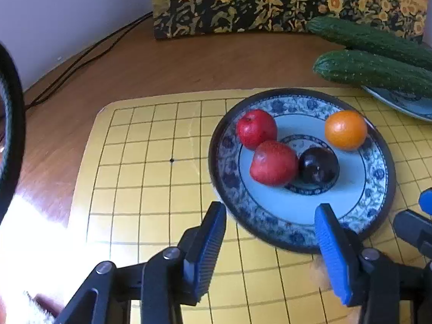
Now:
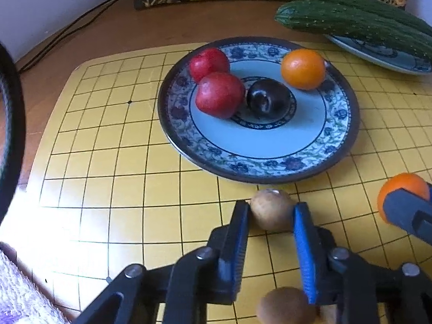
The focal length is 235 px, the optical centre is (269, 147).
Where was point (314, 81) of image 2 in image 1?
[356, 144]
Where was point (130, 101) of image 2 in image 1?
[172, 160]
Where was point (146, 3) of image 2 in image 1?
[168, 34]
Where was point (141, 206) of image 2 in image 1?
hidden
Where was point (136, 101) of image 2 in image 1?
[179, 160]
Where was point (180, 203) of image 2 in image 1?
[242, 271]
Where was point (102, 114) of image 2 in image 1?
[143, 172]
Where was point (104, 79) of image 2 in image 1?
[136, 129]
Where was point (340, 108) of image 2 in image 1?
[377, 167]
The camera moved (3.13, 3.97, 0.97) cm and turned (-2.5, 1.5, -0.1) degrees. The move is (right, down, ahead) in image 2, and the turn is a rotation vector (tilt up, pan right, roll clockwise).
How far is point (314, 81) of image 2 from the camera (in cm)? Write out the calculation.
Same point in image 1: (356, 144)
Lens distortion: too large to triangulate
Depth by eye ≈ 17.0 cm
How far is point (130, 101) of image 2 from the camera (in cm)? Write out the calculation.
Same point in image 1: (172, 160)
Lens distortion: too large to triangulate
Depth by eye ≈ 16.5 cm
